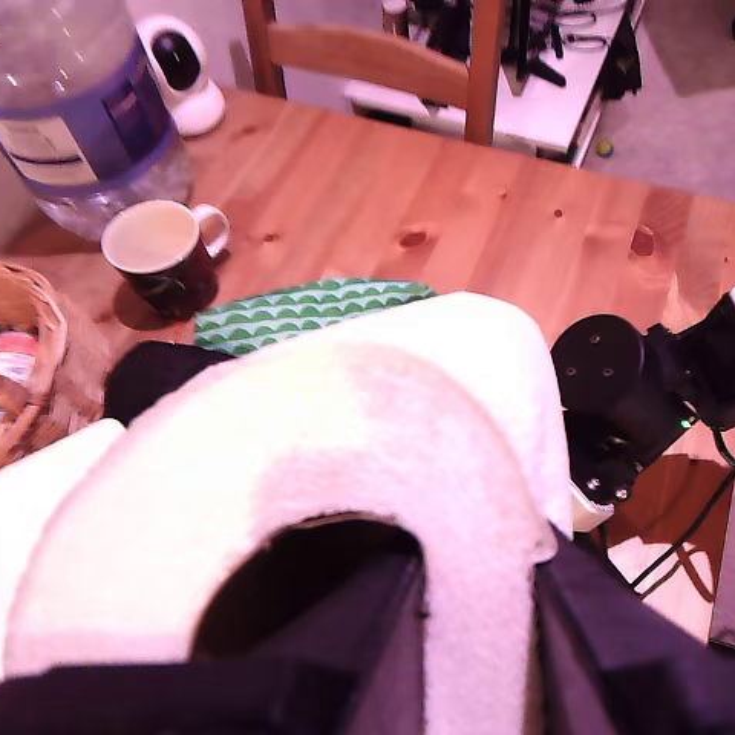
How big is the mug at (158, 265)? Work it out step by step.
Physical size ≈ 9.5 cm
Endpoints: (151, 305), (172, 202)
Size in the image = sqrt((172 - 151)^2 + (305 - 202)^2) = 105 px
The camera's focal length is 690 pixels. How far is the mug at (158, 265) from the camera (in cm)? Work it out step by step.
Depth = focal length * physical size / size in the image = 690 * 9.5 / 105 = 62.4 cm
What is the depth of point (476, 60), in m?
0.790
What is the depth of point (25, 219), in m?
0.724
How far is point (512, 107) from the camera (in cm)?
130.5
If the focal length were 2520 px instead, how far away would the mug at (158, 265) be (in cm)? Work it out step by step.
Depth = focal length * physical size / size in the image = 2520 * 9.5 / 105 = 228.0 cm
